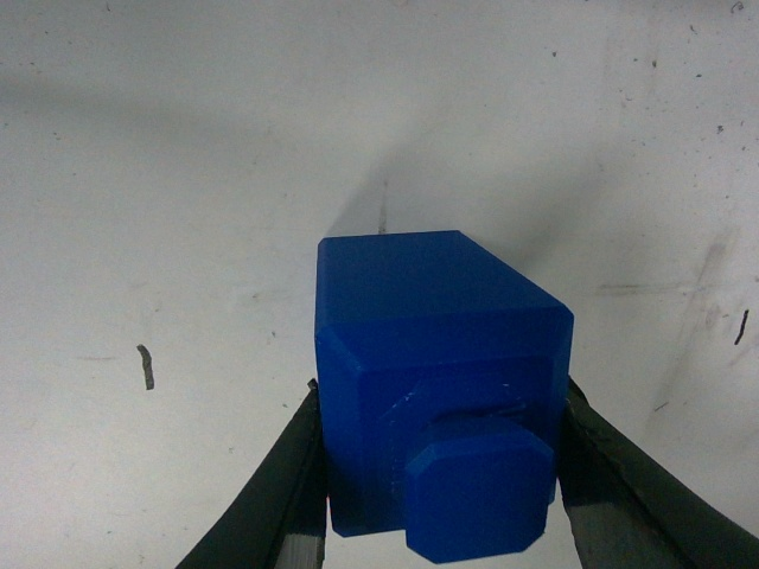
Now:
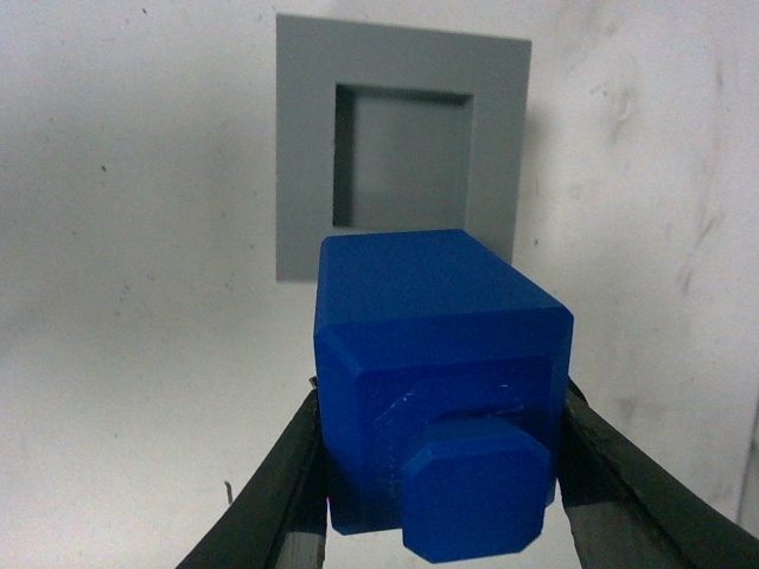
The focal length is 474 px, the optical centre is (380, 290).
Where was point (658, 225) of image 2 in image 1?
out of view
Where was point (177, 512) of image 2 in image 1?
[54, 397]
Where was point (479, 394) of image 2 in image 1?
on the gripper
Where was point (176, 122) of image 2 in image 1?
out of view
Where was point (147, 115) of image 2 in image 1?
out of view
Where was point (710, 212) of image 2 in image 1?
out of view
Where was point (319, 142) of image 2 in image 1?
out of view
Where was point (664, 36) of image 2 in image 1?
out of view
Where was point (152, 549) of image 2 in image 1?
[11, 460]
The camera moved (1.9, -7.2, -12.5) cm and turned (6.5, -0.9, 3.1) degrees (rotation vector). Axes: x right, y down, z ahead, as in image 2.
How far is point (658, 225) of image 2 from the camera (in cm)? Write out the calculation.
In image 1: out of view, so can't triangulate
Depth by eye ≈ 28.2 cm
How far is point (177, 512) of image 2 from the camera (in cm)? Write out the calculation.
In image 1: (54, 397)
Lens distortion: small
Without the rotation = (54, 397) rotated by (-6.5, 0.9, -3.1) degrees = (62, 472)
Disparity in x = 62 − 177 = -115 px
Pixels from centre = 62 − 380 = -318 px
Depth = (focal length × move right − pixels from centre × move ahead) / disparity = (474 × 1.9 − (-318) × (-12.5)) / (-115) = (900.6 − 3975) / (-115) = -3074.4 / (-115) = 26.7 cm
